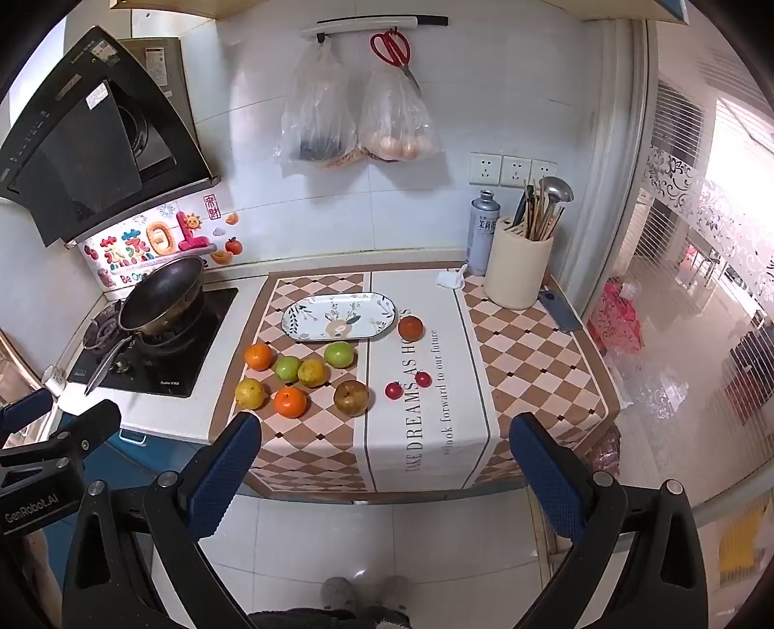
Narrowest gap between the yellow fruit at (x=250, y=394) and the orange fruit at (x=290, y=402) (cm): 3.3
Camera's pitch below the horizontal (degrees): 43
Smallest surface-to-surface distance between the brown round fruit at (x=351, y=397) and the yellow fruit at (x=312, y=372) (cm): 5.9
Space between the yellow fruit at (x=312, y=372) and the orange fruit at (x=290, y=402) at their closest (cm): 2.6
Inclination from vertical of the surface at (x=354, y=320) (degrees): 89
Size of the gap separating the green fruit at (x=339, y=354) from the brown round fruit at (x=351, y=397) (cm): 7.4
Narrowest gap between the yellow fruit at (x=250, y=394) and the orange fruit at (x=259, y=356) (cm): 5.9
